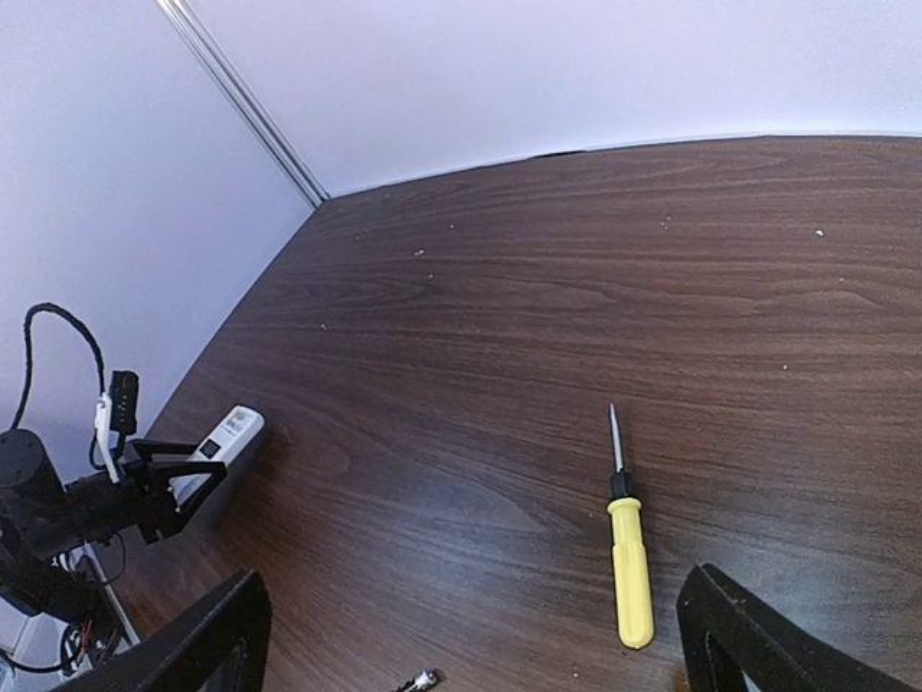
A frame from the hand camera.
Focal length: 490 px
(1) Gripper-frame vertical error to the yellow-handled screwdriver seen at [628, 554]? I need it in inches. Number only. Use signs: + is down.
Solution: 4
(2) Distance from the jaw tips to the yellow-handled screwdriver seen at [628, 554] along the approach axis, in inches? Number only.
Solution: 4
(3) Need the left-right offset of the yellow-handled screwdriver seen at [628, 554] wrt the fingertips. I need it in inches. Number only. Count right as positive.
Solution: 3
